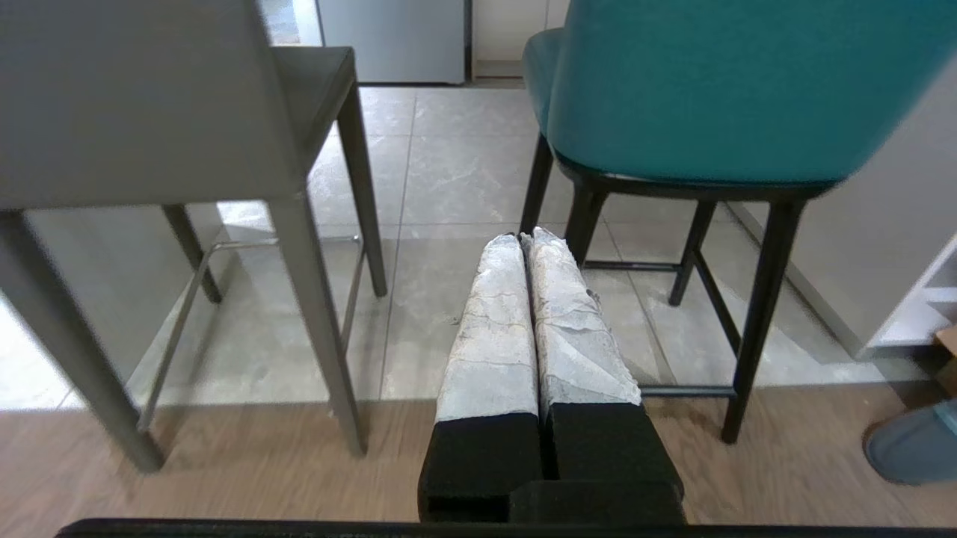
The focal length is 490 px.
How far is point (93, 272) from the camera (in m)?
0.860
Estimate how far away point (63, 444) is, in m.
0.845
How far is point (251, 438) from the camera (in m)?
0.868
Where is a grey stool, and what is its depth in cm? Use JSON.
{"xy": [167, 114], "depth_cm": 43.2}
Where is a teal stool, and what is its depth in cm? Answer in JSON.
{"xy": [712, 101], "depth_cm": 45.5}
